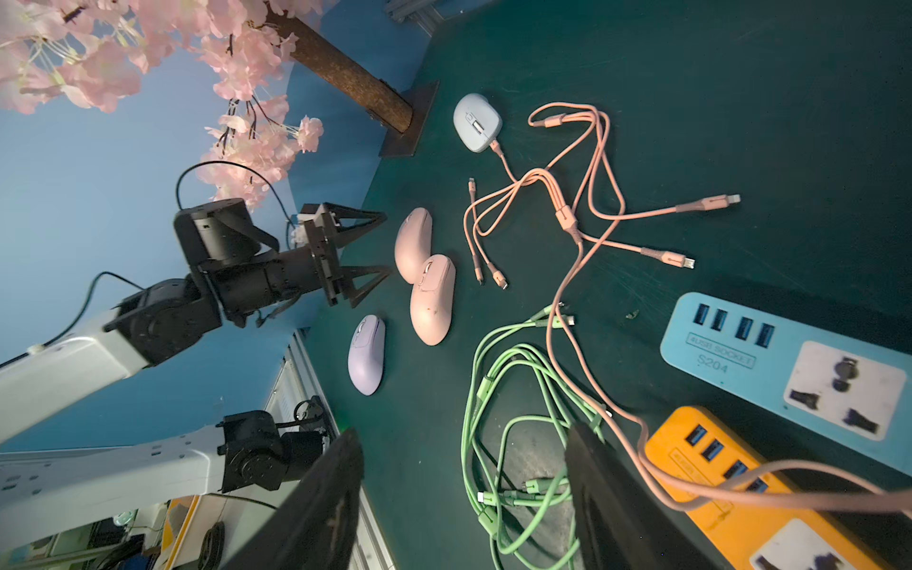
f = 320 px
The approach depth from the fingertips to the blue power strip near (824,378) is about 64 millimeters.
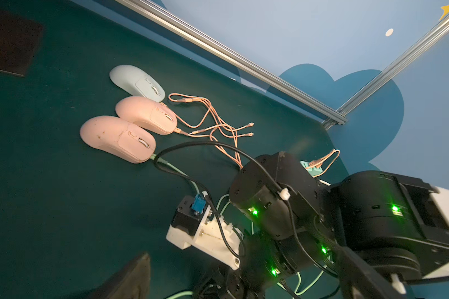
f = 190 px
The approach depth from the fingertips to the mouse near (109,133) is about 196 millimeters.
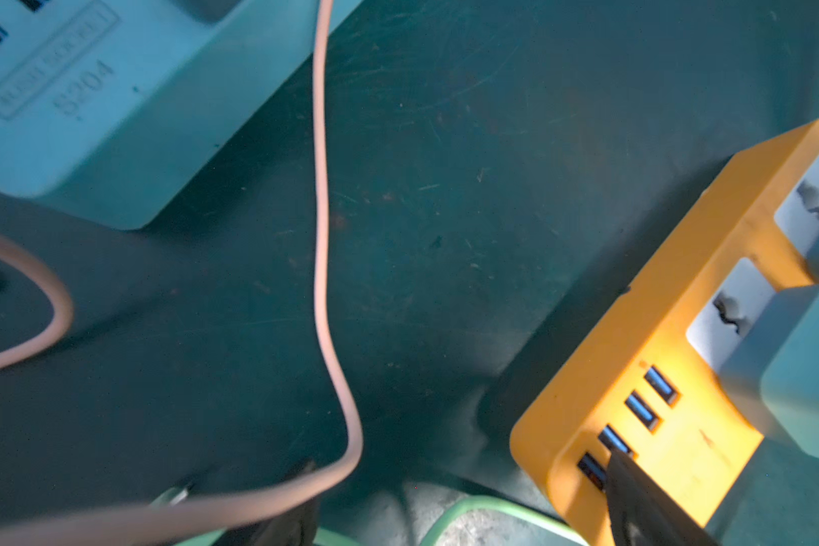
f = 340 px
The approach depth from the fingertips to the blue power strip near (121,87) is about 28 millimeters.
